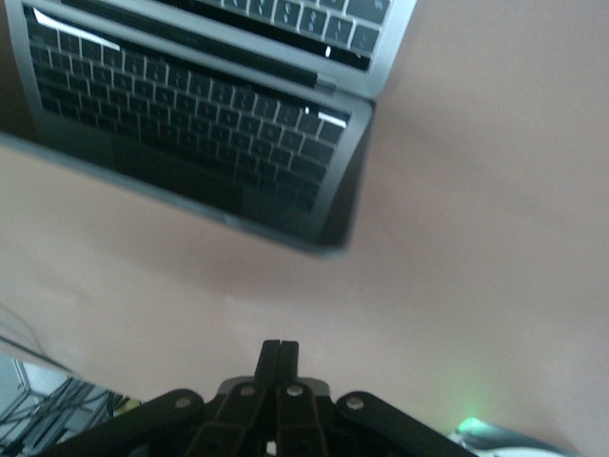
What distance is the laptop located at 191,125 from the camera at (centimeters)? 31.4
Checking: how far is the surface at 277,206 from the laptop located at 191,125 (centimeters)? 10.2
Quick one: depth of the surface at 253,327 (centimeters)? 44.5
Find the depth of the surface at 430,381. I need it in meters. 0.432
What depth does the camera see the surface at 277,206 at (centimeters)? 34.1
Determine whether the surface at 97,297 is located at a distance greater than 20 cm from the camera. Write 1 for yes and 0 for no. 1
